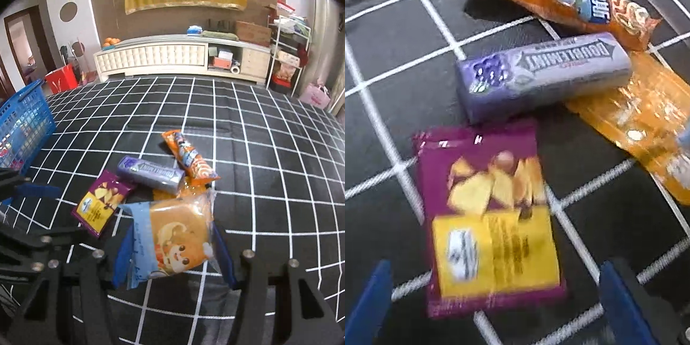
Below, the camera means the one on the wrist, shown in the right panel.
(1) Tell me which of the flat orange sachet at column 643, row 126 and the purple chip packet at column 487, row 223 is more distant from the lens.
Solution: The flat orange sachet
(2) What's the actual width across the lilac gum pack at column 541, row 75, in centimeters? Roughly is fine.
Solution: 3 centimeters
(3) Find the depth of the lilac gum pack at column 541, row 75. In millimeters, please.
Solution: 148 millimeters
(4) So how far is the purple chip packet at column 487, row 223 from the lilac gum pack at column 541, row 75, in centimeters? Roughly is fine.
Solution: 6 centimeters
